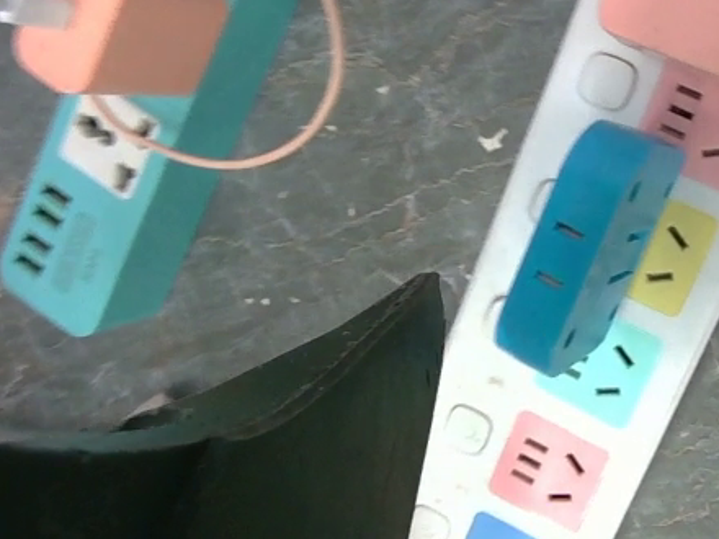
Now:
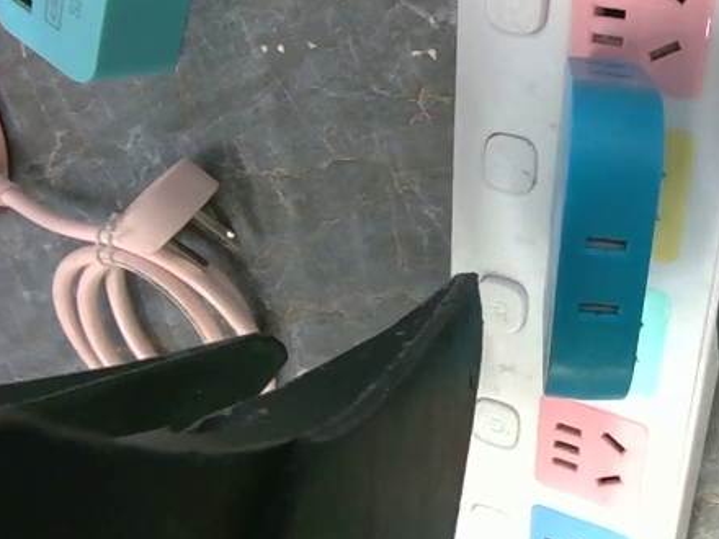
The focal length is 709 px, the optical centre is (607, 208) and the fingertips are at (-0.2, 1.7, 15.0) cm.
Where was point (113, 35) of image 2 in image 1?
[118, 296]
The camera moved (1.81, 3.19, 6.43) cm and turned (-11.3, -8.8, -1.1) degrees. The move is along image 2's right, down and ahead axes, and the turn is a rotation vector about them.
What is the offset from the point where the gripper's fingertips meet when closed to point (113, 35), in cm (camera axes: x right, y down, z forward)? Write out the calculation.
Same point in image 1: (118, 296)
Lens distortion: small
With the camera's turn undone = (118, 296) rotated by (11.3, 8.8, 1.1) degrees = (266, 146)
Shift in x = 266 - 113 = 153 px
Pixels from centre = 266 - 607 = -341 px
Depth = (focal length × move right - pixels from centre × move ahead) / shift = (709 × 1.81 - (-341) × 6.43) / 153 = (1283.29 - (-2192.63)) / 153 = 3475.92 / 153 = 22.7 cm
Right of the camera ≈ -16.0 cm
Down from the camera ≈ -5.6 cm
Offset = (right, down, depth) - fingertips = (-16.0, -5.6, 22.7) - (-0.2, 1.7, 15.0) = (-15.8, -7.3, 7.7) cm
Would closing now pinch that exact spot? no
